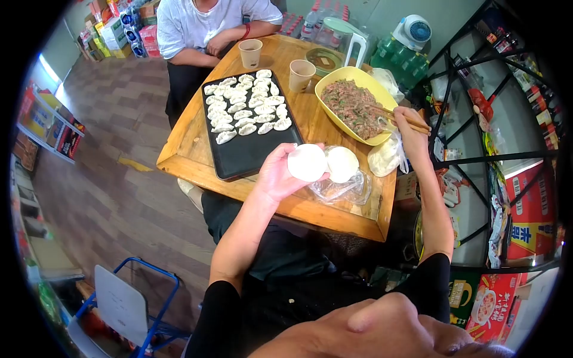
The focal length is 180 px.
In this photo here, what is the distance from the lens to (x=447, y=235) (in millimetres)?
278

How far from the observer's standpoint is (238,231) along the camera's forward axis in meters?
0.34

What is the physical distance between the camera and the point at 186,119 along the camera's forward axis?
43.5 cm

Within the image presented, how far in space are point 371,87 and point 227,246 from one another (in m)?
0.59

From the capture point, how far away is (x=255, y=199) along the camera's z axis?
33.6cm

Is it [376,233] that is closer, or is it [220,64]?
[376,233]

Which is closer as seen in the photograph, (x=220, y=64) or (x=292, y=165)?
(x=292, y=165)

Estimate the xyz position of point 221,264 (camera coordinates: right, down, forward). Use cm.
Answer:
(-14.9, 17.7, 34.7)

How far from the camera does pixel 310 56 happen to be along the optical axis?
0.54 meters

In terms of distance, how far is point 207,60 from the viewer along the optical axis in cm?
55.6

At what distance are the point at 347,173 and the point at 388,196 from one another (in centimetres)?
16.7

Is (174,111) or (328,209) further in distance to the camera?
(174,111)

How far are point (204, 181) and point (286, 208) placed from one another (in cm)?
20.7

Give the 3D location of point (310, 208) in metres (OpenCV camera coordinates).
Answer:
(0.048, 0.063, 0.440)

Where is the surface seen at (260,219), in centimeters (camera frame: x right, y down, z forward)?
(-5.9, 7.1, 34.6)

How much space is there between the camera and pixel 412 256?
78.9cm

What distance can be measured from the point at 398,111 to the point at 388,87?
282 mm

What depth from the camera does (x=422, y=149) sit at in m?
0.29

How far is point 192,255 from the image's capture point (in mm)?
877

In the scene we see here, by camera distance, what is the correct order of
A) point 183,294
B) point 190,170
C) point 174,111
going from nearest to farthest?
point 190,170
point 174,111
point 183,294

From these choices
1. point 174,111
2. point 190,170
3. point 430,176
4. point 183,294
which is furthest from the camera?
point 183,294

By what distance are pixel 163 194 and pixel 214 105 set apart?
2.747ft

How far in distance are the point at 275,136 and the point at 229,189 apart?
6.96 inches
